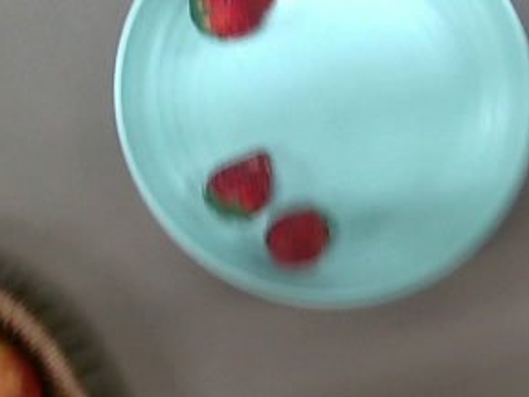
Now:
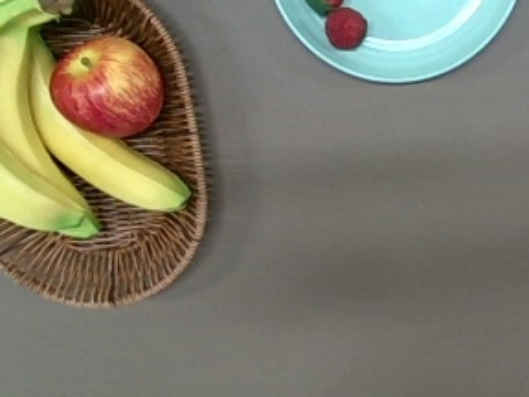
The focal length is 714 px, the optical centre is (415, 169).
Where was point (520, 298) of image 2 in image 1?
out of view
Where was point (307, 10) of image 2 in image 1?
[223, 219]
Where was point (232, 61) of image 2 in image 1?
[133, 302]
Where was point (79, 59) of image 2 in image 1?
out of view
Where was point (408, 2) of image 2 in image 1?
[367, 167]
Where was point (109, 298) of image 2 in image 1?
out of view
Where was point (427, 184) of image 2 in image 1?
out of view
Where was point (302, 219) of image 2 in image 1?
out of view
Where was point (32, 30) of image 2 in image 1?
out of view
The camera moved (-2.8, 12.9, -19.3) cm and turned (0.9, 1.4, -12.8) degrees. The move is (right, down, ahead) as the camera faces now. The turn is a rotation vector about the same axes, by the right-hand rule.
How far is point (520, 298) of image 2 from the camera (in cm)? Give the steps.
Same point in image 1: out of view, so can't triangulate
Estimated depth ≈ 62.9 cm
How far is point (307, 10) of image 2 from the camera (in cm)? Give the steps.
Same point in image 1: (223, 219)
Lens distortion: small
With the camera's turn undone = (223, 219) rotated by (-0.9, -1.4, 12.8) degrees = (197, 184)
Parallax in y = 184 − 10 = 174 px
Pixels from centre = 184 − 169 = 15 px
Depth = (focal length × move down − pixels from centre × move ahead) / parallax = (714 × 12.9 − 15 × (-19.3)) / 174 = (9210.6 − (-289.5)) / 174 = 9500.1 / 174 = 54.6 cm
